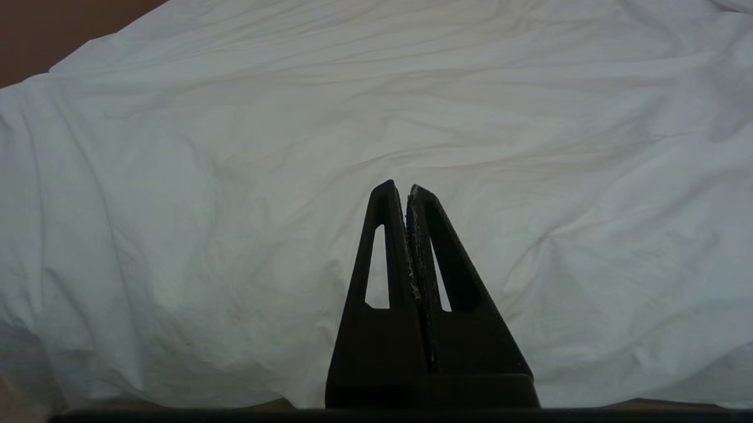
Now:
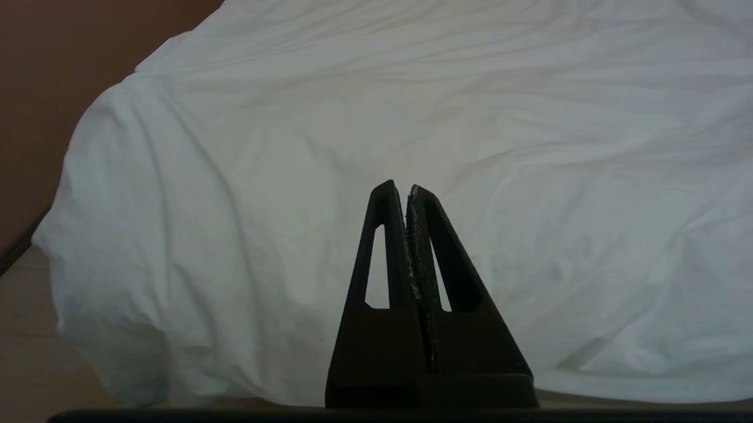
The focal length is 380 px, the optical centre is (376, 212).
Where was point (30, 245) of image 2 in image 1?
out of view
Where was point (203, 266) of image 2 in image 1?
[77, 270]
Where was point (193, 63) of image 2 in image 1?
[106, 65]
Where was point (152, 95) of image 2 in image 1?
[44, 97]
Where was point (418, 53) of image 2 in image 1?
[336, 54]
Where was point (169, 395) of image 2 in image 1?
[65, 398]
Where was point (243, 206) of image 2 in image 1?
[116, 210]
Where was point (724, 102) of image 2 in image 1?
[629, 104]
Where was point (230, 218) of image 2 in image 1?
[104, 222]
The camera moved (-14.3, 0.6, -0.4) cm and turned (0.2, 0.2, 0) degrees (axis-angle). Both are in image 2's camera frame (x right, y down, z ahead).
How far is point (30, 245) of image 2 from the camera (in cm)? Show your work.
In image 1: out of view, so can't triangulate
Depth ≈ 114.3 cm
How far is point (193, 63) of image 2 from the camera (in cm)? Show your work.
In image 1: (106, 65)
Lens distortion: small
Corrected for the turn = (106, 65) rotated by (-0.2, -0.2, 0) degrees = (104, 66)
Parallax in x = 104 - 193 = -89 px
Pixels from centre = 104 - 376 = -272 px
Depth = (focal length * move right - pixels from centre * move ahead) / parallax = (380 * (-14.3) - (-272) * (-0.4)) / (-89) = (-5434 - 108.8) / (-89) = -5542.8 / (-89) = 62.3 cm
